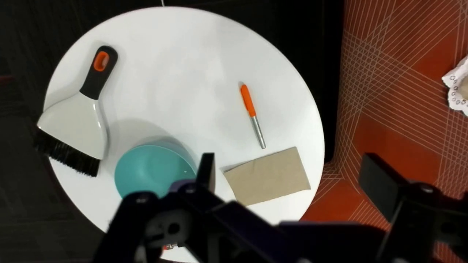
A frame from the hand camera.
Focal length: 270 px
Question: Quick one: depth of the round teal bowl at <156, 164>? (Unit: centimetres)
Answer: About 58.7 centimetres from the camera.

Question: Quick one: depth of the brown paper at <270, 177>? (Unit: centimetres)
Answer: About 59.7 centimetres from the camera.

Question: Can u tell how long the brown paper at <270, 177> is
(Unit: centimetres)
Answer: Roughly 16.5 centimetres.

